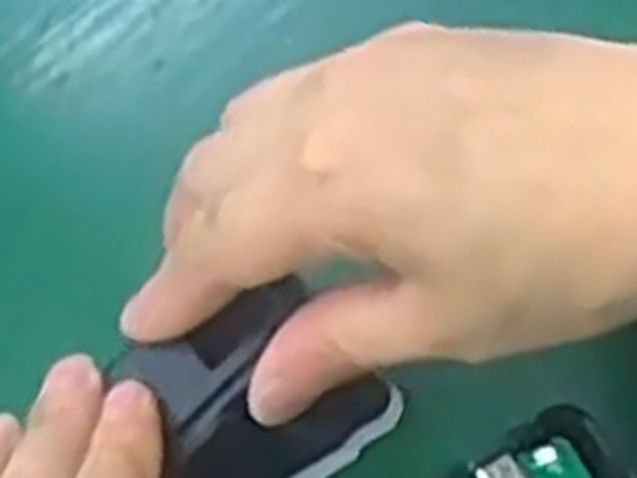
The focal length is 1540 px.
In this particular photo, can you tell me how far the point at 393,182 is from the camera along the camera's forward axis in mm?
282

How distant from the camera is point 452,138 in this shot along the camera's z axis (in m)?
0.28

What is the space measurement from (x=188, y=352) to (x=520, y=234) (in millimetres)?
100

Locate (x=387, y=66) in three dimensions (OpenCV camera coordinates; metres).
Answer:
(0.013, -0.034, 0.301)

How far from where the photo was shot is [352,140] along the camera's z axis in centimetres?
28.8

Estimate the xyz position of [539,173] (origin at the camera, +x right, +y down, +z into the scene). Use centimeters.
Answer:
(3.9, -1.2, 27.2)

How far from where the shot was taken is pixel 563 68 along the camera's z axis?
0.29 meters

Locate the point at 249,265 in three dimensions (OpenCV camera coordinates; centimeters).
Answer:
(-1.3, 0.5, 30.7)

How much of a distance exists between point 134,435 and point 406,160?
9.3 centimetres

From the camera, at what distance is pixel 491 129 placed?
281 mm

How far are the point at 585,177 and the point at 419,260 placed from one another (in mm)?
37

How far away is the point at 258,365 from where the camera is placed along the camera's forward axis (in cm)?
33.3

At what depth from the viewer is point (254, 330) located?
341 mm

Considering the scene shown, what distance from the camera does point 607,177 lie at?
0.27 metres

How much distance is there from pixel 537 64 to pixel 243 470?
12.4cm

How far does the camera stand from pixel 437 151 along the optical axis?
0.28m
